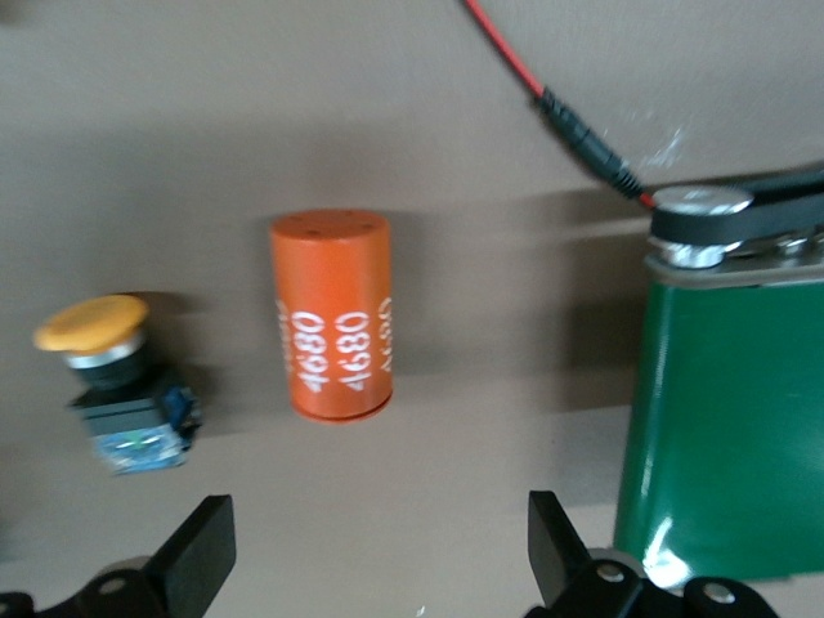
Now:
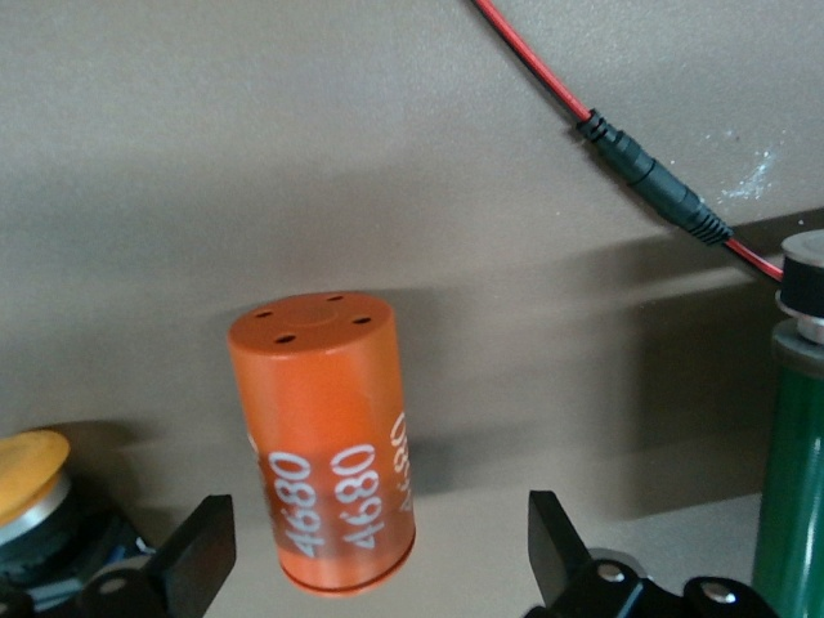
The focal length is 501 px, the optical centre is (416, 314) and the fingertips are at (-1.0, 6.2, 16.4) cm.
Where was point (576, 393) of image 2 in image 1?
[523, 306]
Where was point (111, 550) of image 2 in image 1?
[168, 389]
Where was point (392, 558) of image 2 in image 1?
[373, 402]
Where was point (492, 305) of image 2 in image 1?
[463, 231]
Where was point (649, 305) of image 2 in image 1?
[582, 242]
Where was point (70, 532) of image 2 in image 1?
[143, 368]
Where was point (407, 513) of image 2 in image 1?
[387, 373]
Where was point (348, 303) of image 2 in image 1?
[356, 215]
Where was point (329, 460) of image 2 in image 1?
[335, 320]
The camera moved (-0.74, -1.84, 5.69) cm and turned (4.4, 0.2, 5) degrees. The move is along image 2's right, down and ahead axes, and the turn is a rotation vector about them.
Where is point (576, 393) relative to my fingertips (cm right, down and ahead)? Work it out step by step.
In image 1: (523, 306)
Lens distortion: small
Without the rotation = (523, 306) rotated by (-4.4, -0.2, -5) degrees = (522, 335)
Shift in y = 335 - 393 = -58 px
Pixels from centre = 335 - 314 = 21 px
Depth = (focal length · move down - pixels from centre · move ahead) / shift = (501 · (-1.84) - 21 · 5.69) / (-58) = (-921.84 - 119.49) / (-58) = -1041.33 / (-58) = 18.0 cm
Right of the camera = (x - centre x) · depth / focal length = (576 - 416) · 18.0 / 501 = 5.7 cm
Down from the camera = (y - centre y) · depth / focal length = (393 - 314) · 18.0 / 501 = 2.8 cm
From the fingertips = (right, down, depth) - fingertips = (5.7, 2.8, 18.0) - (-1.0, 6.2, 16.4) = (6.7, -3.4, 1.6) cm
Is that point where the fingertips would close? no
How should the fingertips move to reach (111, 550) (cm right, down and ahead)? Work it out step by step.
In image 1: (168, 389)
Lens distortion: small
Without the rotation = (168, 389) rotated by (-4.4, -0.2, -5) degrees = (171, 451)
Shift in y = 451 - 550 = -99 px
Pixels from centre = 451 - 314 = 137 px
Depth = (focal length · move down - pixels from centre · move ahead) / shift = (501 · (-1.84) - 137 · 5.69) / (-99) = (-921.84 - 779.53) / (-99) = -1701.37 / (-99) = 17.2 cm
Right of the camera ≈ -10.6 cm
Down from the camera ≈ 8.2 cm
From the fingertips = (right, down, depth) - fingertips = (-10.6, 8.2, 17.2) - (-1.0, 6.2, 16.4) = (-9.6, 2.0, 0.8) cm
Is that point where the fingertips would close? no
